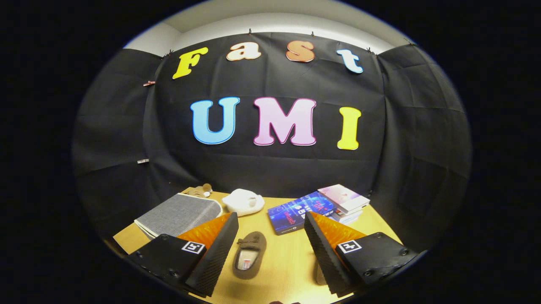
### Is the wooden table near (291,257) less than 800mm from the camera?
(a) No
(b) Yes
b

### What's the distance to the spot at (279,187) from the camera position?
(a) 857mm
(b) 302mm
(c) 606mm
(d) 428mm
a

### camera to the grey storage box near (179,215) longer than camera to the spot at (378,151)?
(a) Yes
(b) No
b

